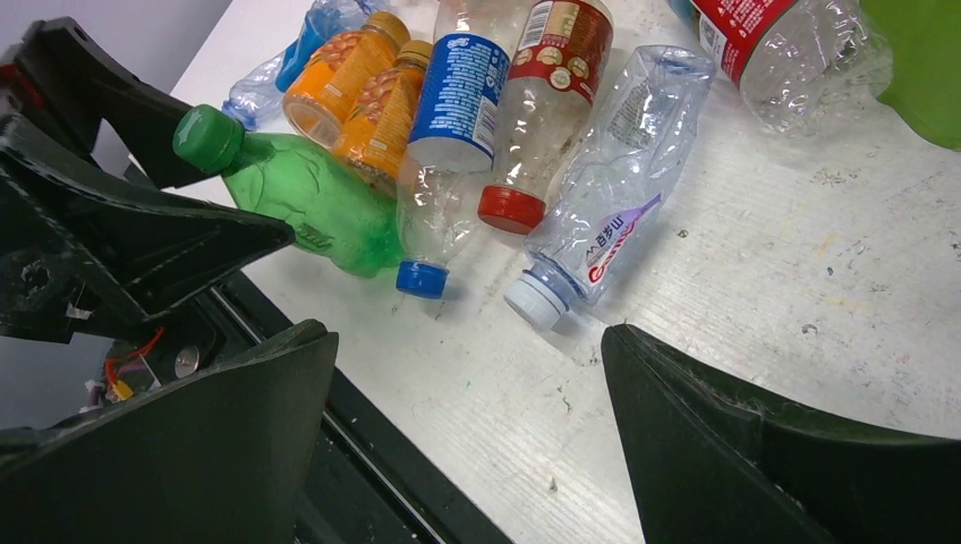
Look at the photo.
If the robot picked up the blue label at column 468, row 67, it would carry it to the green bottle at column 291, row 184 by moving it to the left in the frame.
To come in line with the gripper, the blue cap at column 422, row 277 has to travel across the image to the right.
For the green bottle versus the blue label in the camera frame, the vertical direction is down.
